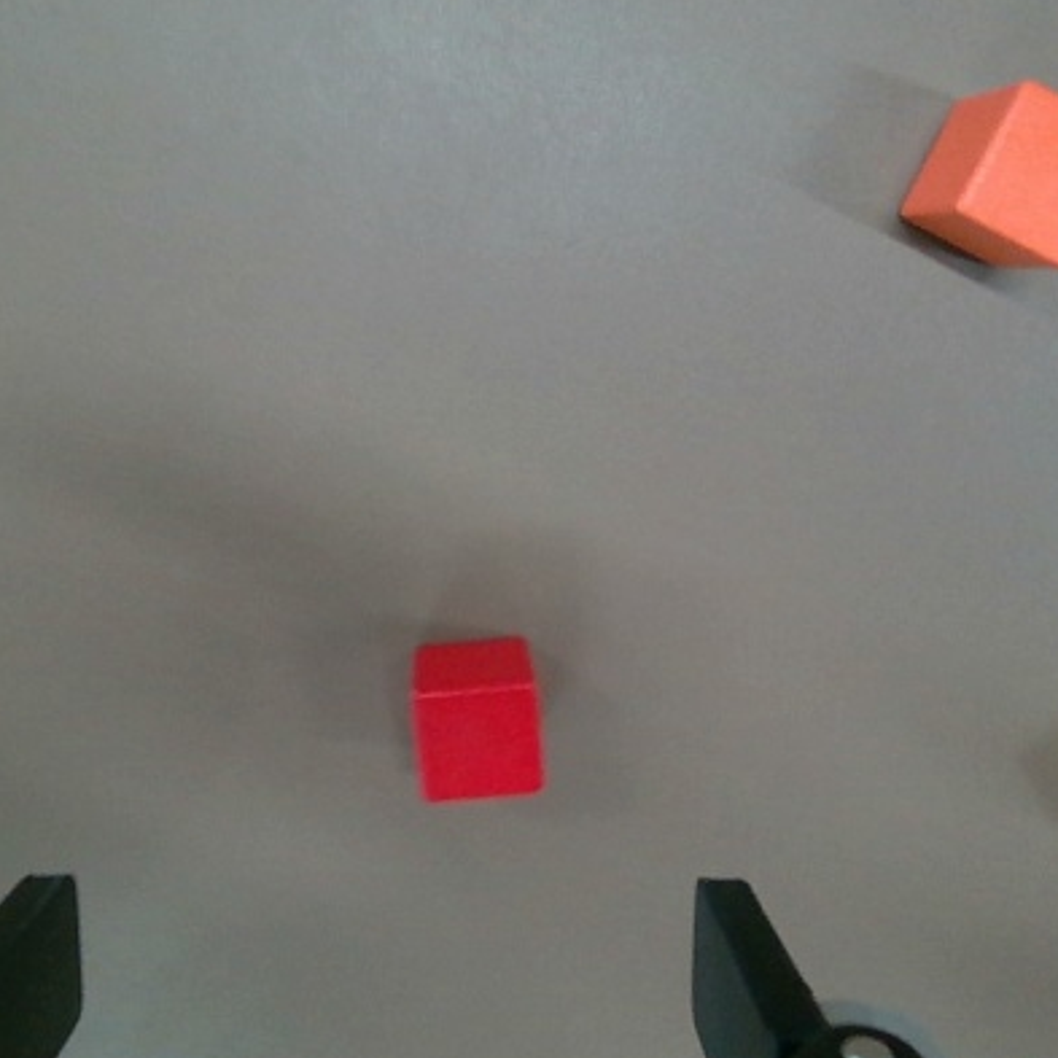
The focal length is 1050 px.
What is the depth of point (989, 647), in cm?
45.4
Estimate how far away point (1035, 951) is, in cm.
49.5
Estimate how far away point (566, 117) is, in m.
0.394
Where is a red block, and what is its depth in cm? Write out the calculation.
Position in the image: (475, 690)
Opposite edges: (470, 641), (484, 799)
Size in pixels = sqrt((484 - 470)^2 + (799 - 641)^2) = 159 px
Physical size: about 6.4 cm
Depth = focal length * physical size / size in pixels = 1050 * 6.4 / 159 = 42.3 cm
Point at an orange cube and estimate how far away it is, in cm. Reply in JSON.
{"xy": [1024, 170], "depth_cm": 35.9}
